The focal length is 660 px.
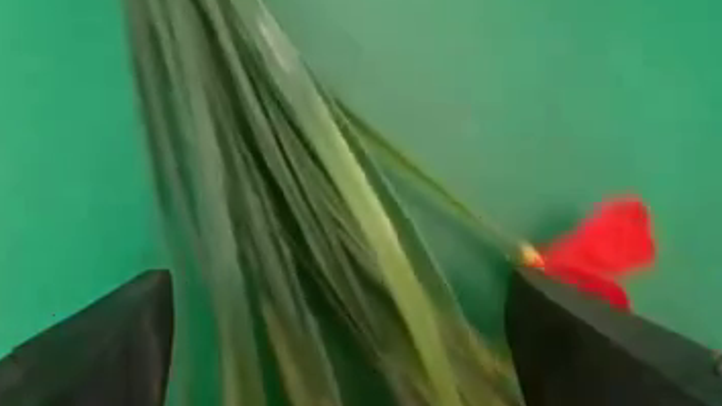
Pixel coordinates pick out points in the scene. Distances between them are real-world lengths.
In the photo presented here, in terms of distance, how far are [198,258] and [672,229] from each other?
87 millimetres

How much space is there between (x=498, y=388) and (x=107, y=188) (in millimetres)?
80

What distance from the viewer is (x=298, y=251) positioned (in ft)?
0.39

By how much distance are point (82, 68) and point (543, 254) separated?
0.302 ft

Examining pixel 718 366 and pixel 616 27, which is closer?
pixel 718 366

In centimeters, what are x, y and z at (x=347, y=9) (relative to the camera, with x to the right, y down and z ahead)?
(-0.3, -3.6, 12.3)

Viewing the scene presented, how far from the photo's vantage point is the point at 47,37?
0.385 ft

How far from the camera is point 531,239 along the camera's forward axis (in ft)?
0.41

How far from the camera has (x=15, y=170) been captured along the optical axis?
4.60 inches

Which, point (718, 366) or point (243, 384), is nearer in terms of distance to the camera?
point (718, 366)

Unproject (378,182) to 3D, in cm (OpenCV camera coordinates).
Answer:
(0.3, -0.4, 12.1)

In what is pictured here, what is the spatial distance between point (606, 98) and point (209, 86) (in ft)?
0.24

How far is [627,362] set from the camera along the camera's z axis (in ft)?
0.27

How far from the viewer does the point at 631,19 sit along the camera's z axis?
0.13m

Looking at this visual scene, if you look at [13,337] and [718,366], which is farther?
[13,337]

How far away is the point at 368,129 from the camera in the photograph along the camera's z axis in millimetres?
122

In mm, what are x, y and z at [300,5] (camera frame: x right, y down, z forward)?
(-11, -37, 121)

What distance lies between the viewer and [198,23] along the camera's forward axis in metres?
0.12

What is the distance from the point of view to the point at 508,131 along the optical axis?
0.411 ft

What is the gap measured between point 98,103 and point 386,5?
0.187ft
